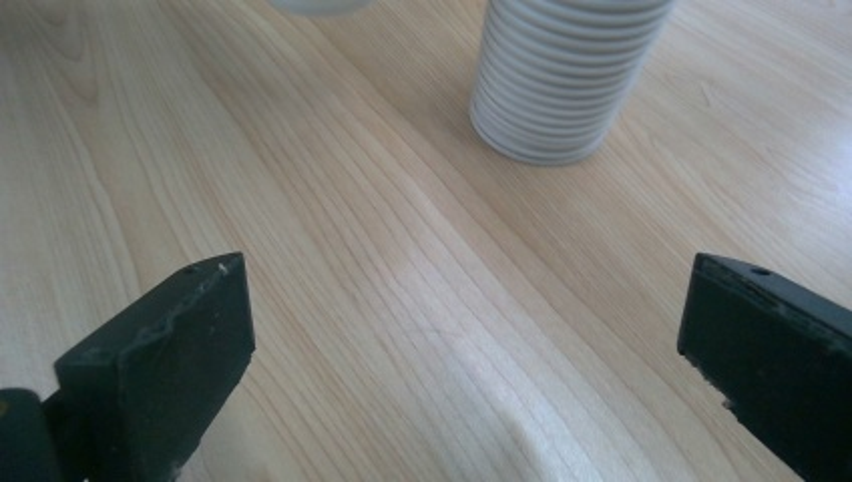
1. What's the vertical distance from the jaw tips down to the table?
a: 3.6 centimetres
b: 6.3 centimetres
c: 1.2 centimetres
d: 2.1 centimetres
b
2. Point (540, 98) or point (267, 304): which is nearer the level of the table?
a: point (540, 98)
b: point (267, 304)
b
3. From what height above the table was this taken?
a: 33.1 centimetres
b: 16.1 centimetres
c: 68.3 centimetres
b
